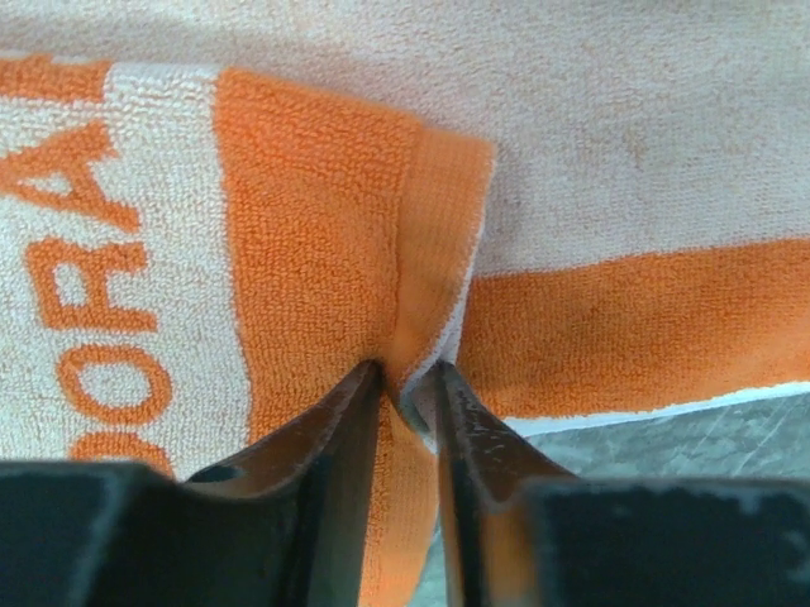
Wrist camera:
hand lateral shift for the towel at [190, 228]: Left by 4.8 centimetres.
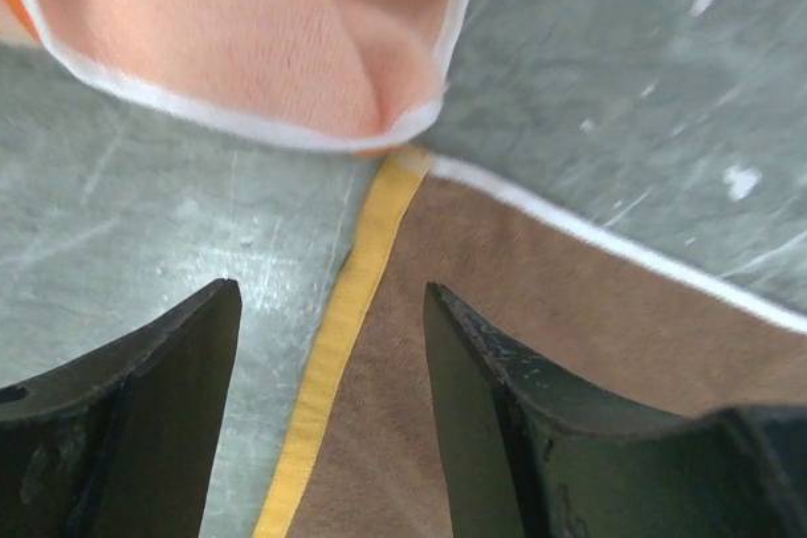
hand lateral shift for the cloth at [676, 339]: Right by 13.7 centimetres.
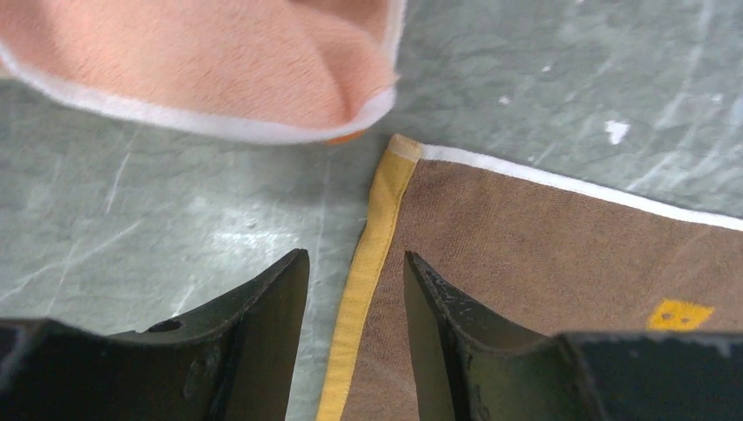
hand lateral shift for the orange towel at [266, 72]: Left by 2.1 centimetres.
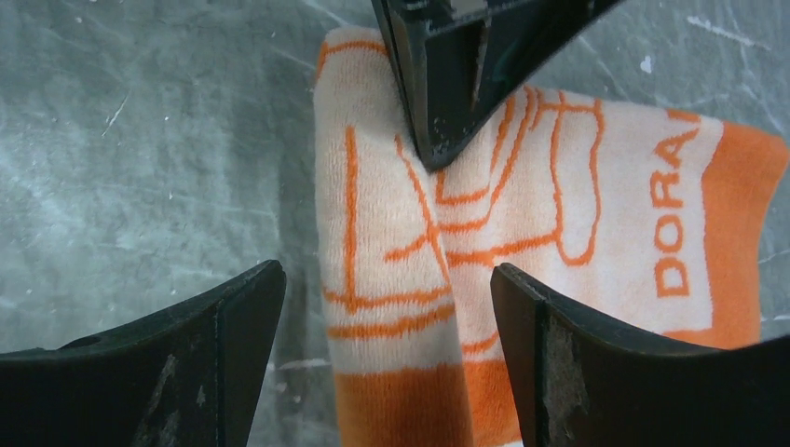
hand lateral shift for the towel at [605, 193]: Right by 11.8 centimetres.
